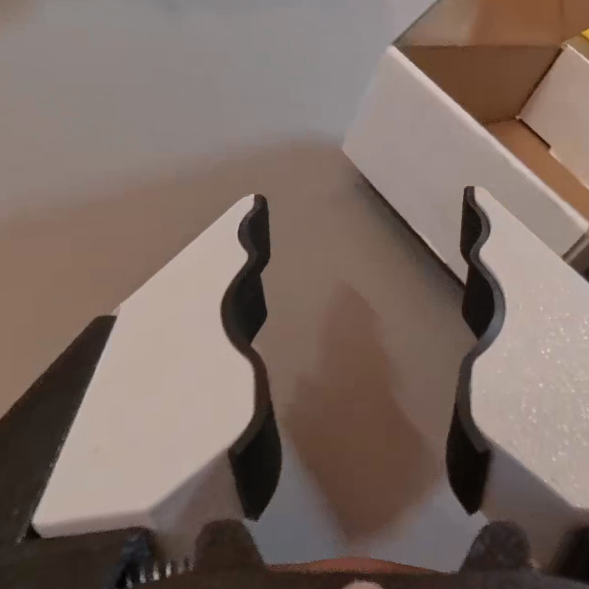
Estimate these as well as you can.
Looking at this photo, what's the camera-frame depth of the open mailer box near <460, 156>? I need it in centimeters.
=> 19.1
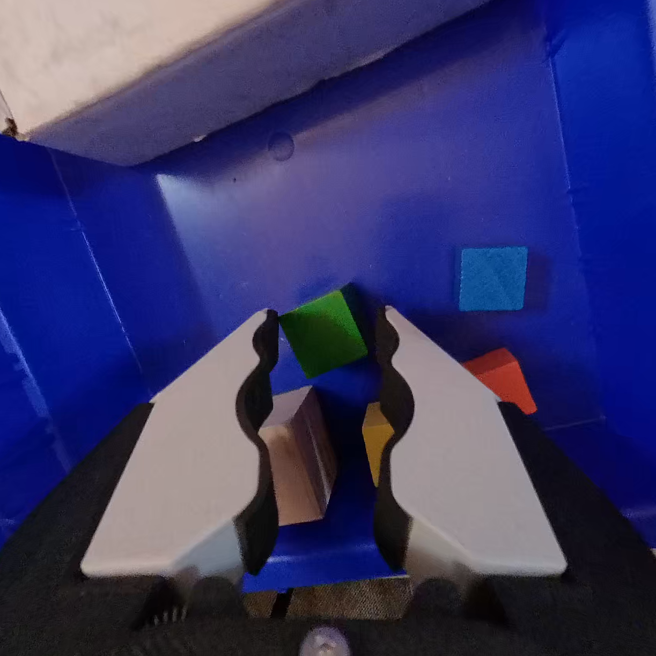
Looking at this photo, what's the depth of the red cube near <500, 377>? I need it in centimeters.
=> 14.6
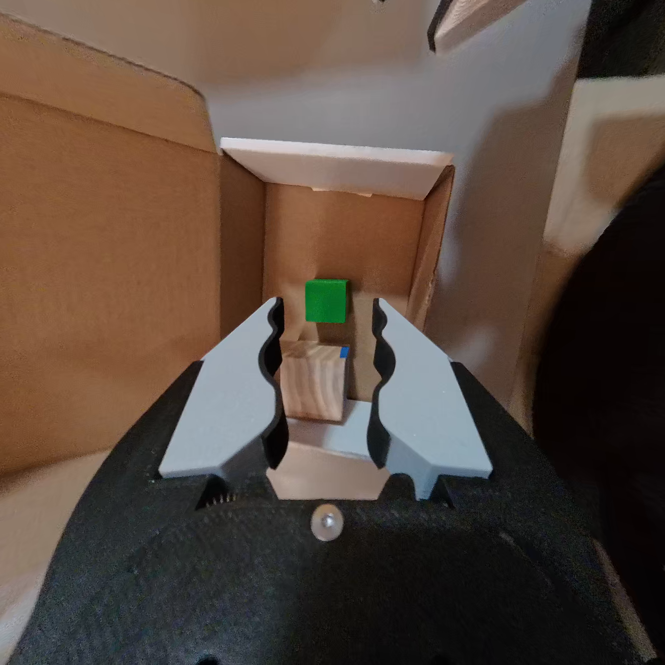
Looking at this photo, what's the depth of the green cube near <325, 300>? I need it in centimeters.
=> 16.7
